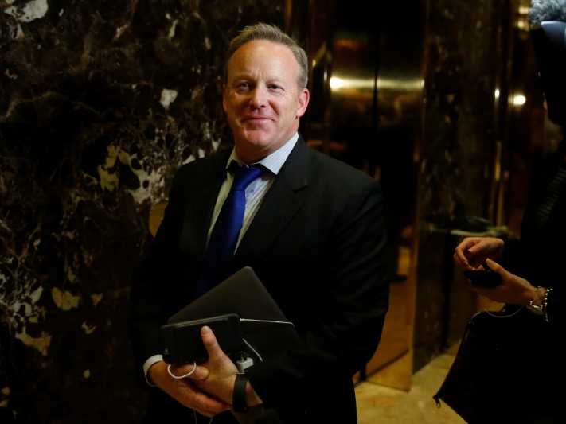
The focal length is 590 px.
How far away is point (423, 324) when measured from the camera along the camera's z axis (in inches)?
154

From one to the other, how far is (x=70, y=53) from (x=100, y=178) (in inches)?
16.9

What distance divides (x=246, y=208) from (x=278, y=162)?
15 centimetres

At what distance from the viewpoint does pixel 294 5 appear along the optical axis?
9.12 feet

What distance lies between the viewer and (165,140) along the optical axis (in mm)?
2306

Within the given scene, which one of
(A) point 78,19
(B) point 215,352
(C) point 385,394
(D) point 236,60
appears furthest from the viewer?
(C) point 385,394

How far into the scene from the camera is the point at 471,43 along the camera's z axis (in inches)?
161

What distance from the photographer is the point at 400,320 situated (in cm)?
365

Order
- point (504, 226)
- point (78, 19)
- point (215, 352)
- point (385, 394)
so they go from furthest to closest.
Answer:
point (504, 226) → point (385, 394) → point (78, 19) → point (215, 352)

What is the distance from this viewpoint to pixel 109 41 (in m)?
2.06

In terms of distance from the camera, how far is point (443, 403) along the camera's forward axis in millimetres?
3330

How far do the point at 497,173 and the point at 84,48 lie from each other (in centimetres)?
321

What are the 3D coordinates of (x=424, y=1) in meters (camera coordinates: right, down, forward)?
(0.84, -1.25, 3.49)

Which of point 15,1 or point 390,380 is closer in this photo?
point 15,1

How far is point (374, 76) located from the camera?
3482 millimetres

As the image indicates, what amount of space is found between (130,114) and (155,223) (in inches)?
16.2

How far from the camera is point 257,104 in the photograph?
1484 mm

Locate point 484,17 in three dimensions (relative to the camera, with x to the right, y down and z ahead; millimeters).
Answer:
(1426, -1381, 4178)

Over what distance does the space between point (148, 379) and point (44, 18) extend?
3.83 ft

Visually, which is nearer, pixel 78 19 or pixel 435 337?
pixel 78 19

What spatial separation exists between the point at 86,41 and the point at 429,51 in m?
2.29

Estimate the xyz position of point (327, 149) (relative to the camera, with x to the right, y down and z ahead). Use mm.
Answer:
(234, -326, 3114)

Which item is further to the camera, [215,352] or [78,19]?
[78,19]
